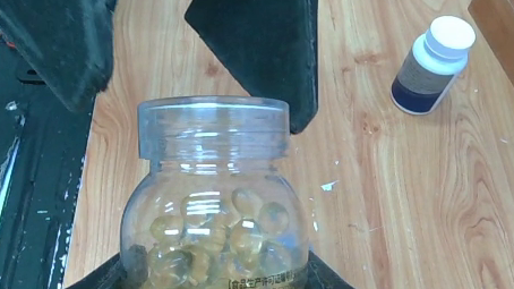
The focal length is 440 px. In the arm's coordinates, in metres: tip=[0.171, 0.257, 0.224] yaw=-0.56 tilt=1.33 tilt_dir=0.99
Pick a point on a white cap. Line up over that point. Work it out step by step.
White cap: pixel (451, 35)
Where the gripper would land: (218, 260)
Error right in the image ≈ 0.198 m
Error up in the image ≈ 0.247 m
Image right, in the arm's axes = (cos(yaw), sin(yaw)) = (cos(-0.56), sin(-0.56)) = (0.847, -0.531)
Image up, in the arm's axes = (-sin(yaw), cos(yaw)) = (0.531, 0.847)
Move = error right × image right + error up × image up = 0.198 × (0.847, -0.531) + 0.247 × (0.531, 0.847) = (0.299, 0.104) m
Goal = tip + move = (0.171, 0.257) + (0.299, 0.104) = (0.470, 0.361) m
Distance to move = √(0.299² + 0.104²) = 0.317 m
Already lined up (within 0.02 m)? 0.317 ≥ 0.02, so no
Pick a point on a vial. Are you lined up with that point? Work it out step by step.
Vial: pixel (436, 60)
Where the gripper would land: (218, 260)
Error right in the image ≈ 0.192 m
Error up in the image ≈ 0.236 m
Image right, in the arm's axes = (cos(yaw), sin(yaw)) = (cos(-0.56), sin(-0.56)) = (0.847, -0.531)
Image up, in the arm's axes = (-sin(yaw), cos(yaw)) = (0.531, 0.847)
Move = error right × image right + error up × image up = 0.192 × (0.847, -0.531) + 0.236 × (0.531, 0.847) = (0.288, 0.098) m
Goal = tip + move = (0.171, 0.257) + (0.288, 0.098) = (0.459, 0.355) m
Distance to move = √(0.288² + 0.098²) = 0.304 m
Lined up (within 0.02 m)? 0.304 ≥ 0.02, so no
